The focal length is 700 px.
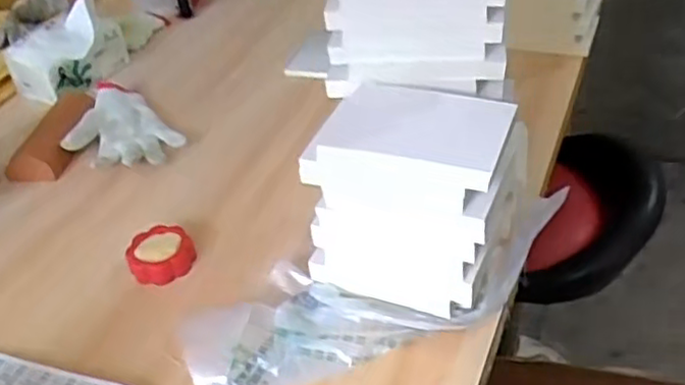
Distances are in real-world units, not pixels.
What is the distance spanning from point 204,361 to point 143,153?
368 millimetres

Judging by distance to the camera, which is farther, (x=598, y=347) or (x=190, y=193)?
(x=598, y=347)

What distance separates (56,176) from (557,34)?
69.0 cm

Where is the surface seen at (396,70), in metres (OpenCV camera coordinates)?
(0.046, -0.106, 0.606)

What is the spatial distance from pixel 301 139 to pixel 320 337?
20.7cm

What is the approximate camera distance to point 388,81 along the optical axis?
23.80 inches

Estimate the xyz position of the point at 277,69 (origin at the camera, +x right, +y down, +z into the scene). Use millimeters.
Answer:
(-102, -193, 1100)

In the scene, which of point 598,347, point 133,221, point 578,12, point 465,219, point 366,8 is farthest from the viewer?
point 598,347

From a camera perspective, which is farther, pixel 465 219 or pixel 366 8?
pixel 366 8

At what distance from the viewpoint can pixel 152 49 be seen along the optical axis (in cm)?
117.4

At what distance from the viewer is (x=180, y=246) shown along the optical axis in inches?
27.99

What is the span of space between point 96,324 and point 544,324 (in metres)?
1.20

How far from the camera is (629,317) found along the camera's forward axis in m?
1.60

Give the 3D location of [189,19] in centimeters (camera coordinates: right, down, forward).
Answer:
(-26.7, -30.1, 121.6)

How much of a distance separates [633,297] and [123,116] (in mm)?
1256

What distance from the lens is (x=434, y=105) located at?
0.59m

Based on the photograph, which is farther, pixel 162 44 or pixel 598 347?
pixel 598 347

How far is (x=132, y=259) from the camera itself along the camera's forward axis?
71.4 cm

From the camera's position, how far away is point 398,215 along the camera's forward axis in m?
0.56

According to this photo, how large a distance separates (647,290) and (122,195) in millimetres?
1318

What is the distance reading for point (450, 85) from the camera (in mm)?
608

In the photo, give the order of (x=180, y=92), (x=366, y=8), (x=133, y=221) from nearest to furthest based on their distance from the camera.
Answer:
1. (x=366, y=8)
2. (x=133, y=221)
3. (x=180, y=92)

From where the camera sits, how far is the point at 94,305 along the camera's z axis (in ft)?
2.29
